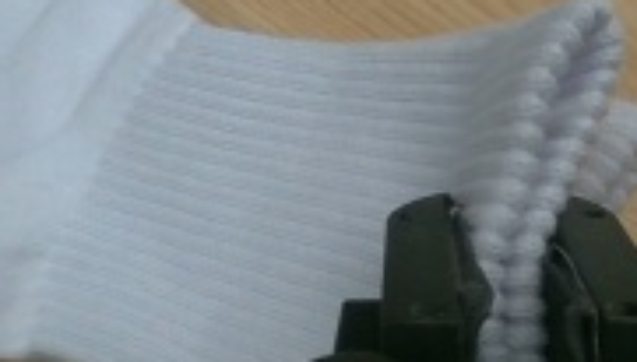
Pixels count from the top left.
**Please report the distance between the lens and point (114, 86).**
17.9 cm

**depth from camera for point (82, 219)**
16.1 cm

**Judging by depth only, is point (58, 40) nearer to the viewer than point (61, 335)?**
no

**Give me the range from the camera to point (635, 40).**
17.1 cm

